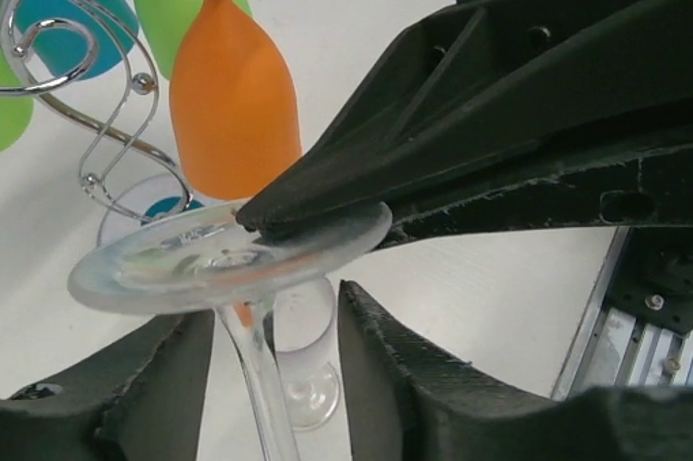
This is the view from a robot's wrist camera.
<question>Fingertips to the stem at (244,320), what's the distance? Reply in plain English.</question>
<answer>About 3.4 cm from the stem at (244,320).</answer>
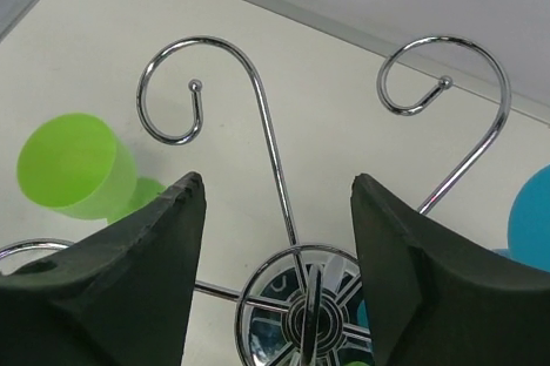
<question>Fingertips to the lime-green plastic cup at (75,168), what's the distance? Reply in plain English.</question>
<answer>About 34.4 cm from the lime-green plastic cup at (75,168).</answer>
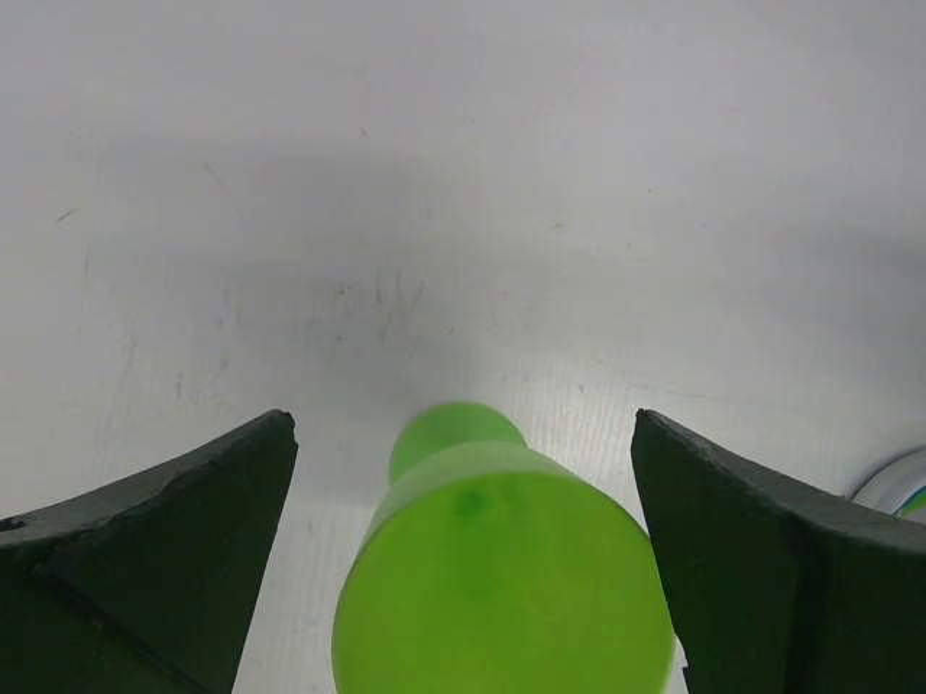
<question>Fingertips to the lime-green plastic cup at (502,579), what's the distance? Reply in plain English.</question>
<answer>About 4.0 cm from the lime-green plastic cup at (502,579).</answer>
